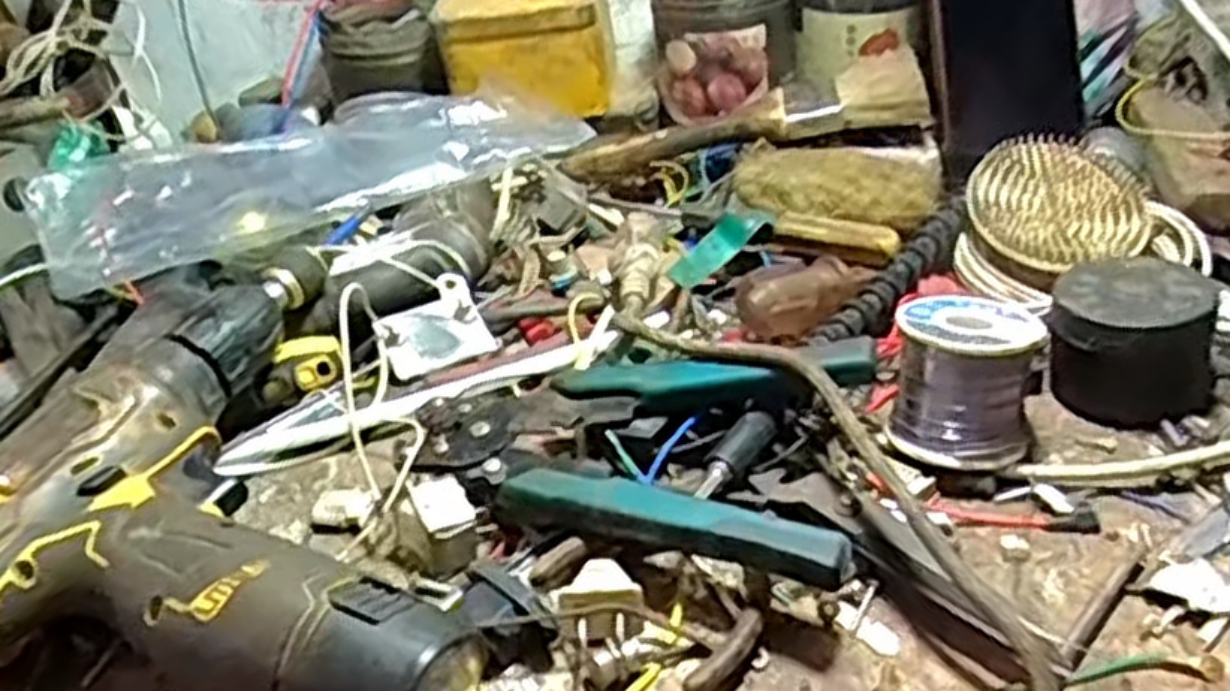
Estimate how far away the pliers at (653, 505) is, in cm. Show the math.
Opposite edges: (468, 493), (848, 538)
Actual span parallel to the image plane ≈ 14.0 cm
Apparent span = √((848 - 468)² + (538 - 493)²) = 383 px
Focal length ≈ 1130 px
Depth = focal length × actual span / apparent span = 1130 × 14.0 / 383 = 41.3 cm
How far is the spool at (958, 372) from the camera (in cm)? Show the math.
Opposite edges: (964, 294), (964, 471)
Actual span parallel to the image plane ≈ 6.6 cm
Apparent span = 471 - 294 = 177 px
Depth = focal length × actual span / apparent span = 1130 × 6.6 / 177 = 42.1 cm
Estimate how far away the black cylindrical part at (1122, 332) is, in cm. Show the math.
Opposite edges: (1045, 320), (1217, 320)
Actual span parallel to the image plane ≈ 6.6 cm
Apparent span = 1217 - 1045 = 172 px
Depth = focal length × actual span / apparent span = 1130 × 6.6 / 172 = 43.4 cm
